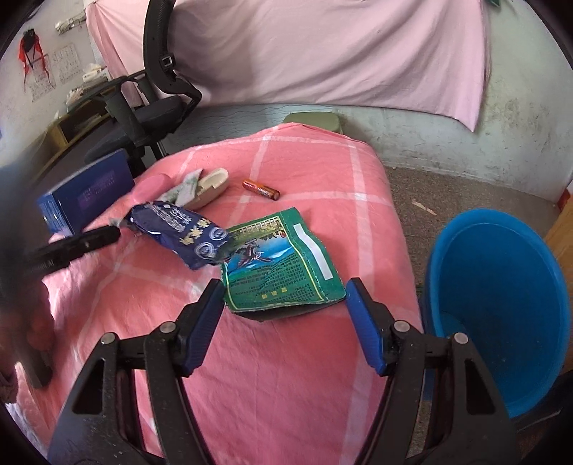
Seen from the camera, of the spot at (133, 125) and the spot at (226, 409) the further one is the spot at (133, 125).
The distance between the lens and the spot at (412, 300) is 0.118 m.
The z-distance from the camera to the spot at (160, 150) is 0.845 m.
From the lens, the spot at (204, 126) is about 1.061 m away.
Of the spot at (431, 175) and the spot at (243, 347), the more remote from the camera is the spot at (431, 175).
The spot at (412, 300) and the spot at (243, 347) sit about 0.107 m from each other.
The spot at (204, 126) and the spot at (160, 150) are 0.321 m apart.
